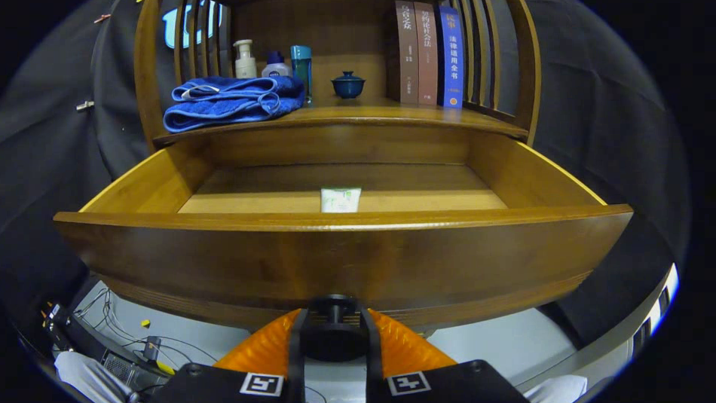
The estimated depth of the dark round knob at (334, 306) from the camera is 130 mm.
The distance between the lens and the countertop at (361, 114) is 294 mm.
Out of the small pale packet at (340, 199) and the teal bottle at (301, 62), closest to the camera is the small pale packet.
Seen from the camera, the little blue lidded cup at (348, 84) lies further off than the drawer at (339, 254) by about 330 mm.
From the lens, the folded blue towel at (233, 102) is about 259 mm away.
